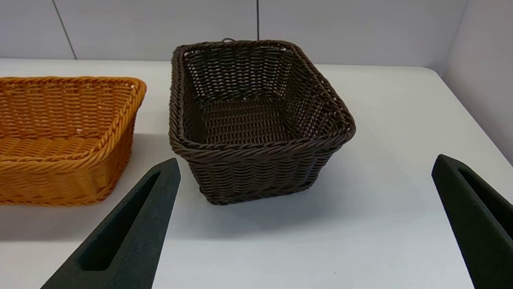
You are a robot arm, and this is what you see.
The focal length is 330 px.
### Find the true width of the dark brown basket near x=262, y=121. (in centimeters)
19.7 centimeters

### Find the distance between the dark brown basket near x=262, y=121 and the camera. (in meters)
0.526 meters

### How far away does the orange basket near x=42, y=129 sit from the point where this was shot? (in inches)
18.6 inches

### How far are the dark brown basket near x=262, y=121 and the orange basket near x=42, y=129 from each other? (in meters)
0.322 meters

